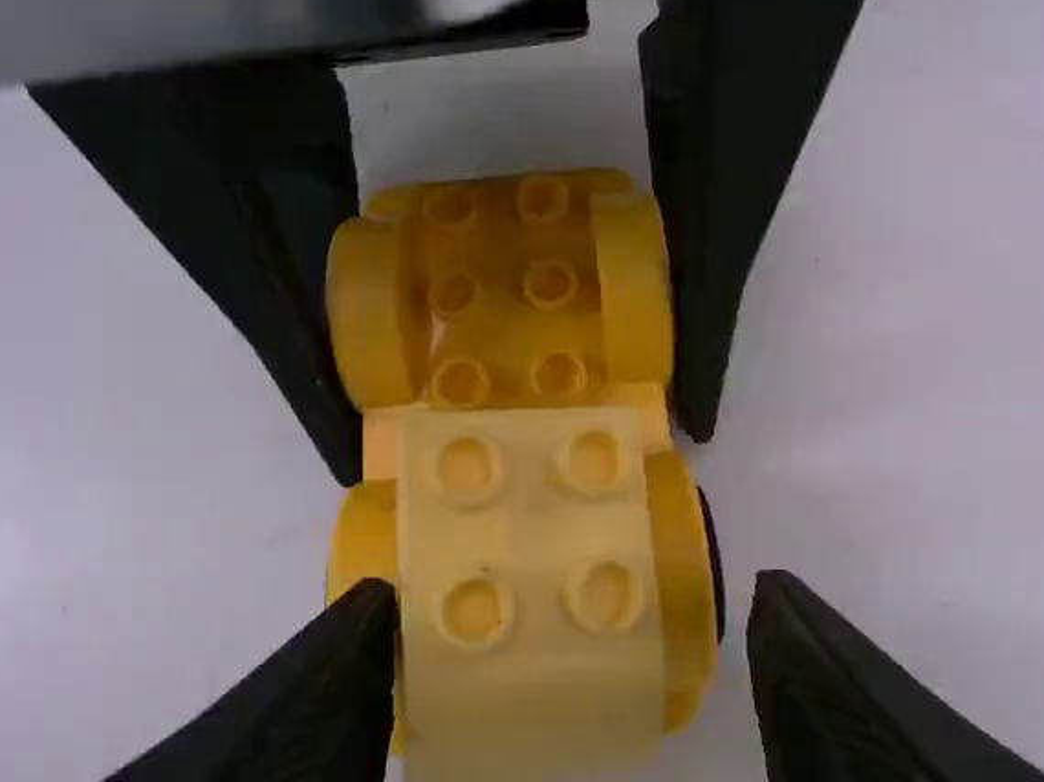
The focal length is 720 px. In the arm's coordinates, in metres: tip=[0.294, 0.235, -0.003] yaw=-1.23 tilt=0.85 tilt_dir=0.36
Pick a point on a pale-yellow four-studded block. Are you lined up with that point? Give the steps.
Pale-yellow four-studded block: pixel (526, 693)
Where the gripper would land if lowered straight down: (579, 614)
Error right in the picture ≈ -0.007 m
Error up in the picture ≈ -0.009 m
Picture right, in the arm's axes = (cos(yaw), sin(yaw)) = (cos(-1.23), sin(-1.23)) = (0.334, -0.942)
Picture up, in the arm's axes = (-sin(yaw), cos(yaw)) = (0.942, 0.334)
Move = error right × picture right + error up × picture up = -0.007 × (0.334, -0.942) + (-0.009) × (0.942, 0.334) = (-0.011, 0.004) m
Goal = tip + move = (0.294, 0.235) + (-0.011, 0.004) = (0.283, 0.239) m
Length of the move = √((-0.011)² + 0.004²) = 0.012 m
Lined up (within 0.02 m)? 0.012 < 0.02, so yes
